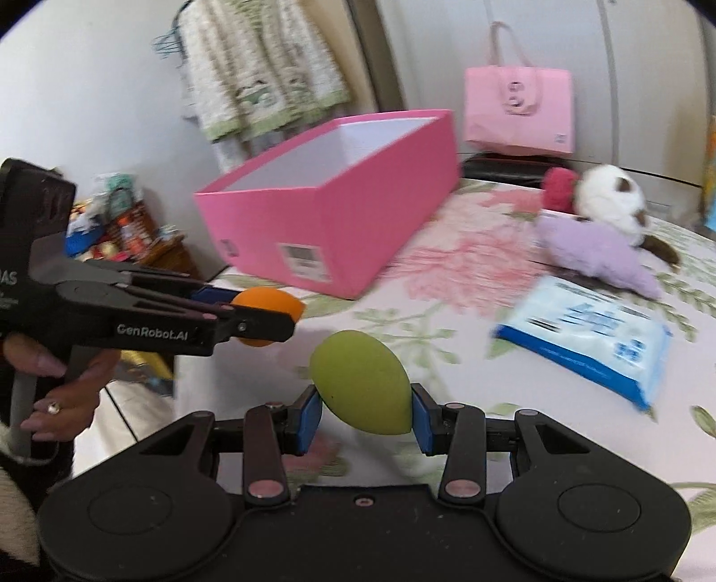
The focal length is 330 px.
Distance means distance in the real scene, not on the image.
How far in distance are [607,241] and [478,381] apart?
0.156 meters

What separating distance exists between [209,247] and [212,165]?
42.9 cm

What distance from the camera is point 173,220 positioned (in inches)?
54.04

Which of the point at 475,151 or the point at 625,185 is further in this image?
the point at 475,151

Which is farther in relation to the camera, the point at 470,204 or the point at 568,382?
the point at 470,204

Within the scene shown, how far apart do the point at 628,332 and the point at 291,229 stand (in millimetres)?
265

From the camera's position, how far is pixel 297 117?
1.001 meters

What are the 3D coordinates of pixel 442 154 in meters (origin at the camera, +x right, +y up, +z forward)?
(0.098, 0.201, 0.371)

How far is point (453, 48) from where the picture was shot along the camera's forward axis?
0.746 meters

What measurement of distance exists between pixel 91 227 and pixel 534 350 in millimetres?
1400

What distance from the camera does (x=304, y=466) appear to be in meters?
0.187

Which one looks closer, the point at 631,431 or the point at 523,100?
the point at 631,431

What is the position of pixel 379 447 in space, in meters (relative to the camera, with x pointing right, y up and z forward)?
(0.010, -0.077, 0.187)

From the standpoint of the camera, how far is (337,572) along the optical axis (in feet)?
0.124

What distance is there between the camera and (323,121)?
1.161 metres

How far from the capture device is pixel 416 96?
926mm

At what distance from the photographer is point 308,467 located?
0.611ft

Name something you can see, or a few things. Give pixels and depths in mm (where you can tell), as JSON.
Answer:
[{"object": "pink box", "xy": [331, 215], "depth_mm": 243}, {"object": "orange ball", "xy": [269, 305]}, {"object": "green egg-shaped sponge", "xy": [363, 385], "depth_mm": 129}]
